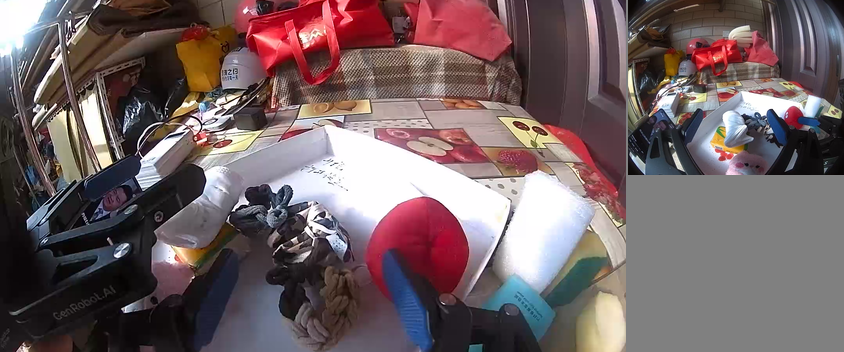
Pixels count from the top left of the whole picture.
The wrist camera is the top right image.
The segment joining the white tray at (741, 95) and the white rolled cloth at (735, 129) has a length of 22 cm.
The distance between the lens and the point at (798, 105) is 23 cm.
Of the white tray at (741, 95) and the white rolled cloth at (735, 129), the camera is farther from the white tray.
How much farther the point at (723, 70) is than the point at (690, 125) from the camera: 54 cm.
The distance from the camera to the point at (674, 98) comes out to 27 cm.
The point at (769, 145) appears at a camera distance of 14 cm.
